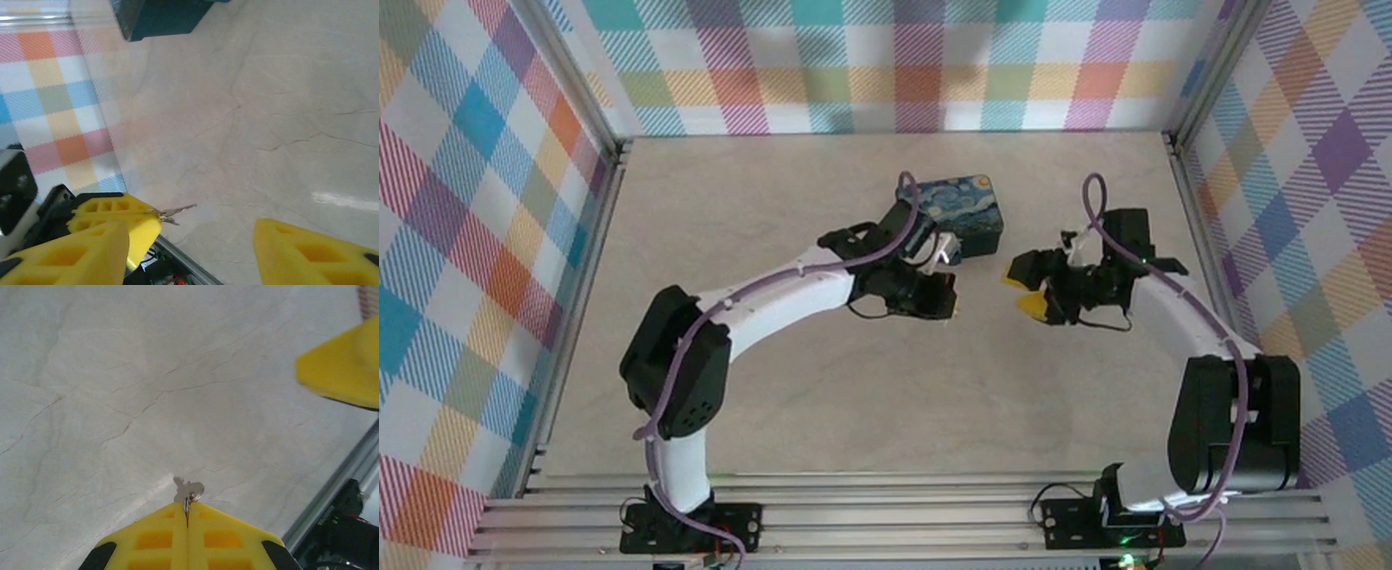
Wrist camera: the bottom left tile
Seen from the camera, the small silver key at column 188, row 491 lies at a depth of 22.9 centimetres.
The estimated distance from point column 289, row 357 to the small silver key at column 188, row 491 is 21.4 centimetres.
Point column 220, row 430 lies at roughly 24.6 centimetres from the camera.
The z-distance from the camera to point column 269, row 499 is 29.4 centimetres.
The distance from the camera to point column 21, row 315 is 15.3 centimetres.
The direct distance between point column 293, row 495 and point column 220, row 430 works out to 16.3 centimetres.
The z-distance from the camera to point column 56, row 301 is 16.3 centimetres.
